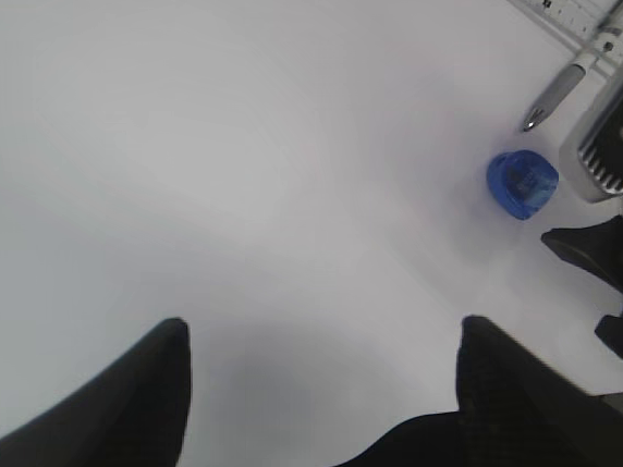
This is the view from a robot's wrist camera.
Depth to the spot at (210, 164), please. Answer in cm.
29.1 cm

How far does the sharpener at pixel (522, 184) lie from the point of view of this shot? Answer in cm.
31.9 cm

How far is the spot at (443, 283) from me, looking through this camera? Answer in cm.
32.4 cm

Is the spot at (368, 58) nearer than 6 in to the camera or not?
No

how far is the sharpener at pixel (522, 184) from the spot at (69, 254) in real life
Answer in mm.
255 mm

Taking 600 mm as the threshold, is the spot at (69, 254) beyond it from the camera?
No

